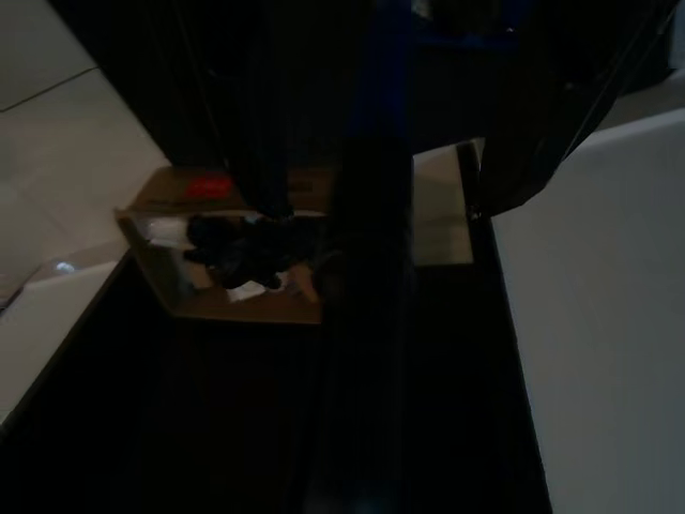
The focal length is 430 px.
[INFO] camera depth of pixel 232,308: 88cm
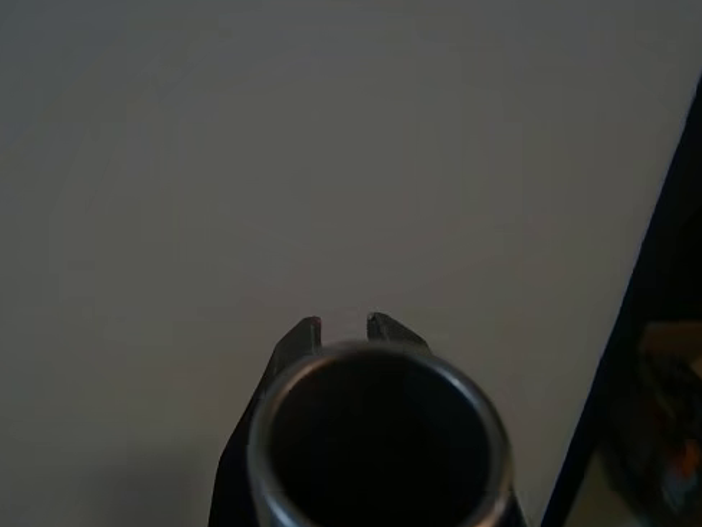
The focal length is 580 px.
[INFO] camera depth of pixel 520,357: 47cm
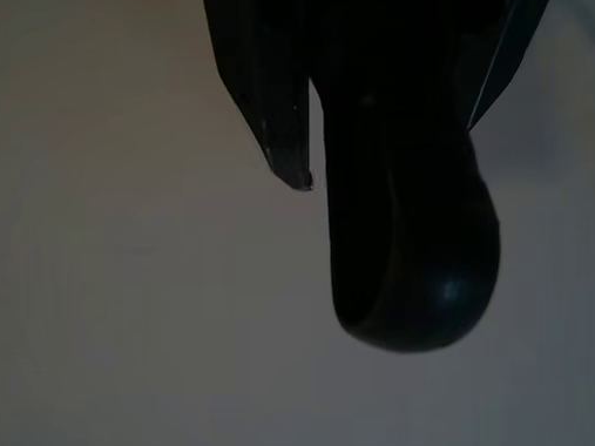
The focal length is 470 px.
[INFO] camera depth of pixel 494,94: 7cm
